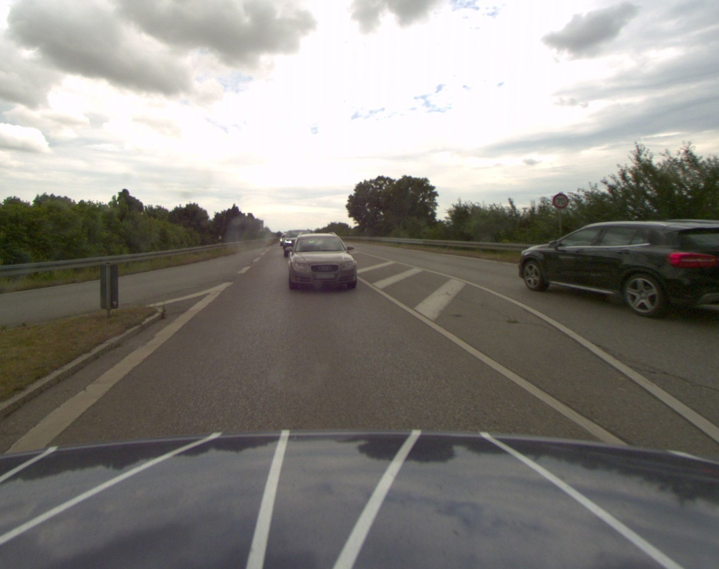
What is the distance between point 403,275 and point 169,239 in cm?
3070

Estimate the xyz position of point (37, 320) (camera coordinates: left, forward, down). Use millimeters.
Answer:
(6497, 6893, 778)

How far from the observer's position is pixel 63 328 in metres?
5.71

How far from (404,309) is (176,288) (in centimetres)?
692

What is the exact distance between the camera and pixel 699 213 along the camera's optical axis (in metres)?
13.2

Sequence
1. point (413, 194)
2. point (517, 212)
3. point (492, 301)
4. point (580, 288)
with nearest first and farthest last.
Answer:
point (580, 288) < point (492, 301) < point (517, 212) < point (413, 194)

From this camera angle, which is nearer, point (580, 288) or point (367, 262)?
point (580, 288)

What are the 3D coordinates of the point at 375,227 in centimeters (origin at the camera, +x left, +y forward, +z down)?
(-184, 5593, -816)

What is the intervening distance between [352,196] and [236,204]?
23.8 m

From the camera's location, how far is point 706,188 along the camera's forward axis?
12.6 m

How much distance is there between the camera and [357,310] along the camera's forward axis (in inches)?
317

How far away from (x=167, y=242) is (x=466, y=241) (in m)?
27.8

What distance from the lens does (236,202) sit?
68.5 m

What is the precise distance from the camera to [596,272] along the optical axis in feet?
26.3

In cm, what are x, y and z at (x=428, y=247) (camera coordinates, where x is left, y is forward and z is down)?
(-458, 2879, -273)

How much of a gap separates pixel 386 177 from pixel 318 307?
52.3 m

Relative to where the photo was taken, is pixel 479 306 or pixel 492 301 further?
pixel 492 301

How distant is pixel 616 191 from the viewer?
14.3 m

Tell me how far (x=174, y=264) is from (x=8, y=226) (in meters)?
9.76

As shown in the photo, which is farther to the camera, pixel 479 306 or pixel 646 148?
pixel 646 148

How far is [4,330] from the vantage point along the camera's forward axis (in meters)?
6.13

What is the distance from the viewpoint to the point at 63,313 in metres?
7.56

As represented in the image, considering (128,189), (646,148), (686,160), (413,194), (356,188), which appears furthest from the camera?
(356,188)
